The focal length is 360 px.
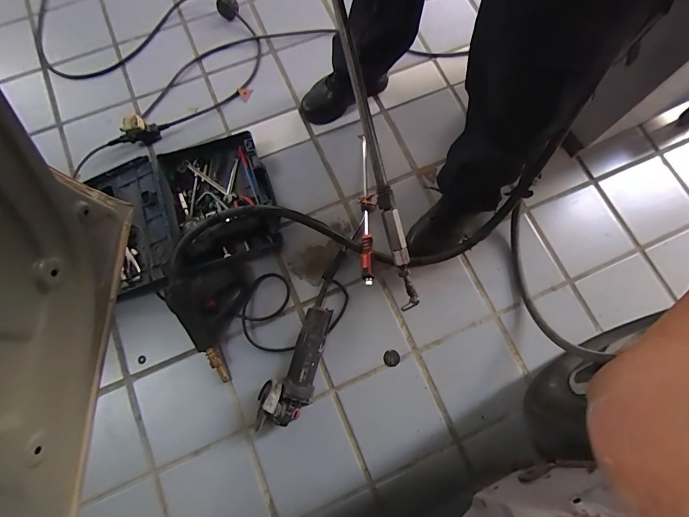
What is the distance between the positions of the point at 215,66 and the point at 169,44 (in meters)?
0.157

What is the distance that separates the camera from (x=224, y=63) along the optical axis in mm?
1100

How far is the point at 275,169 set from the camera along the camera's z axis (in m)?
0.995

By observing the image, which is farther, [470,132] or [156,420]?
[156,420]

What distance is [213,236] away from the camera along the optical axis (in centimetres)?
86.8

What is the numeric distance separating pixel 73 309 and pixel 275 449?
537mm

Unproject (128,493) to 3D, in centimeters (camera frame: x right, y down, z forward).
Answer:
(-47.1, 51.2, 78.4)

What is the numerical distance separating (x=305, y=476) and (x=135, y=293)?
1.893 feet

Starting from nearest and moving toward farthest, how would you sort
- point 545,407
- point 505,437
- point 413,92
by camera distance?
point 545,407
point 505,437
point 413,92

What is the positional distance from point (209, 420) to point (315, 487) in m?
0.280

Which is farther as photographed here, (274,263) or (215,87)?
(215,87)

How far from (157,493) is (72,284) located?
62.0 centimetres

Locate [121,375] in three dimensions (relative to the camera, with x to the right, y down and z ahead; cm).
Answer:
(-52.9, 27.8, 85.3)

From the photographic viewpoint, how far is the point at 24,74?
1.017 meters

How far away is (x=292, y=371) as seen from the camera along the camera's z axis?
2.572 feet

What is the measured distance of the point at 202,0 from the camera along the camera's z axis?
1147mm

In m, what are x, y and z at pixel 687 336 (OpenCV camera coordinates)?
(0.213, 0.049, 0.223)

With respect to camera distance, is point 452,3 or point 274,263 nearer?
point 274,263

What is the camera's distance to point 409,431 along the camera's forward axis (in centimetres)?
81.2

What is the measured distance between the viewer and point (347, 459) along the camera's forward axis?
2.619 feet

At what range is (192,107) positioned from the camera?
1.060 metres

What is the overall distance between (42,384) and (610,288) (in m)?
1.120

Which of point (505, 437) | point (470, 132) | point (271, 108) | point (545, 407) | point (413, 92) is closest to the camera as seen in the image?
point (545, 407)
